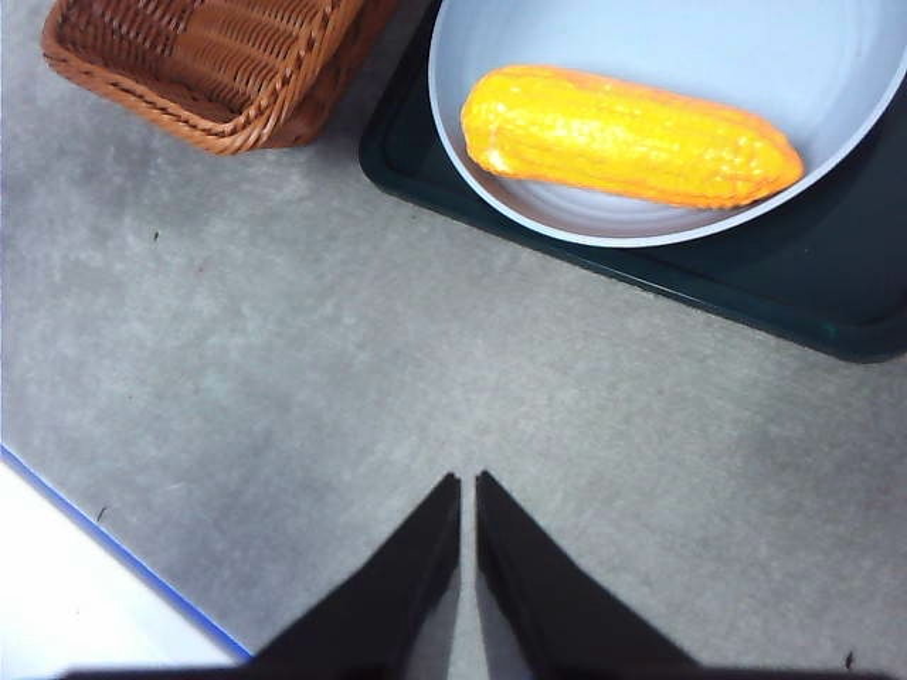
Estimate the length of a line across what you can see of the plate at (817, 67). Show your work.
Actual size ~ 17.3 cm
Opposite edges: (435, 123), (875, 123)
Size in the image = 875 - 435 = 440 px
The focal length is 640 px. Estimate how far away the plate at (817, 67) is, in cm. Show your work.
Distance from the camera = focal length * actual size / size in the image = 640 * 17.3 / 440 = 25.2 cm
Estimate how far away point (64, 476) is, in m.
0.358
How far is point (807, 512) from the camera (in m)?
0.231
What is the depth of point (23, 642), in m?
0.337
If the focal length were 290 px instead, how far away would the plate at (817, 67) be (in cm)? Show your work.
Distance from the camera = focal length * actual size / size in the image = 290 * 17.3 / 440 = 11.4 cm
